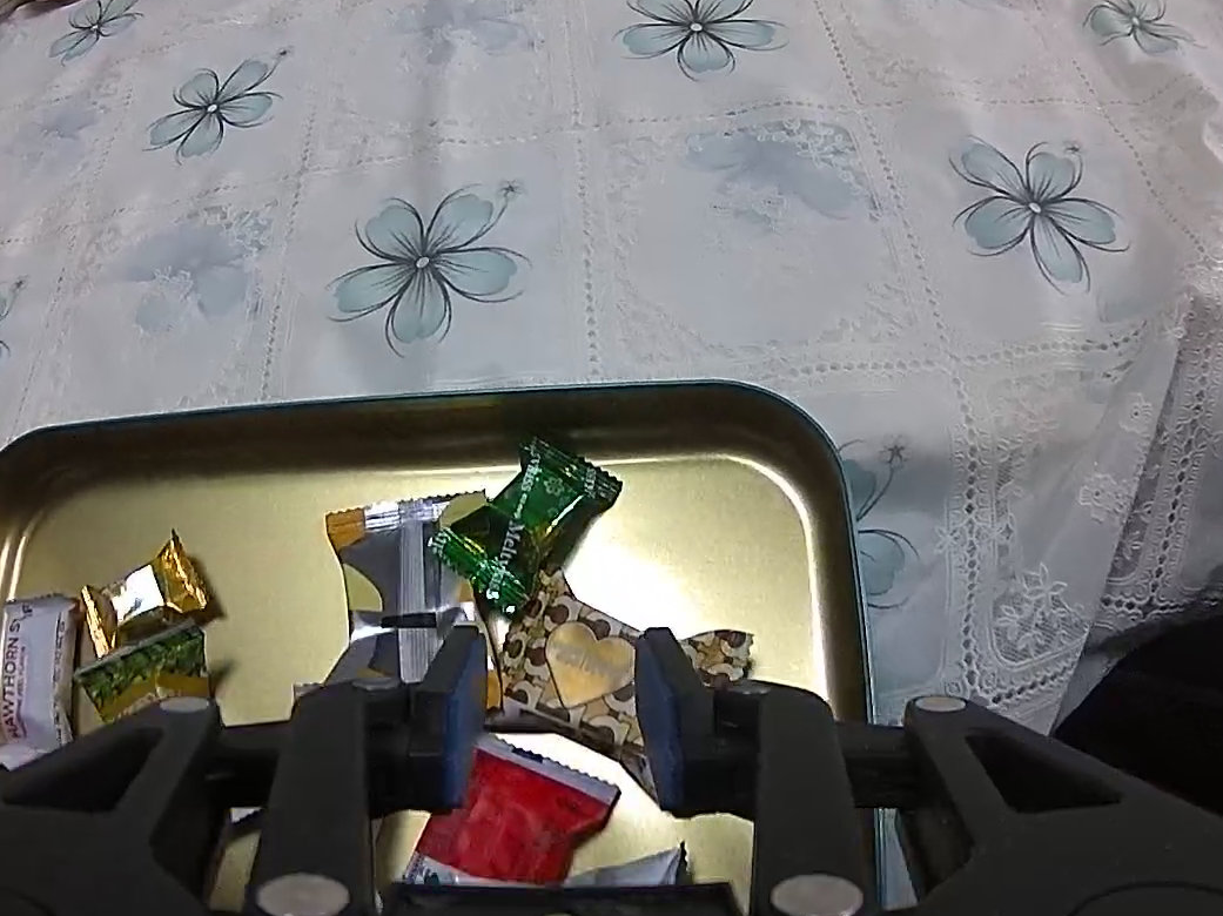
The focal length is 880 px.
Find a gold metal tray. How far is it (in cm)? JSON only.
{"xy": [100, 486], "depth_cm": 30.6}
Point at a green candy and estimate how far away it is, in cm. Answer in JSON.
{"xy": [535, 522], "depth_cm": 26.1}
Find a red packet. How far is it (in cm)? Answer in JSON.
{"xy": [517, 809], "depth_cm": 22.9}
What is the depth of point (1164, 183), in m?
0.312
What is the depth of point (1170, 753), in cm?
24.4
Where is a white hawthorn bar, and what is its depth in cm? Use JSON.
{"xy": [32, 674], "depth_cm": 26.2}
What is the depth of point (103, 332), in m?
0.353
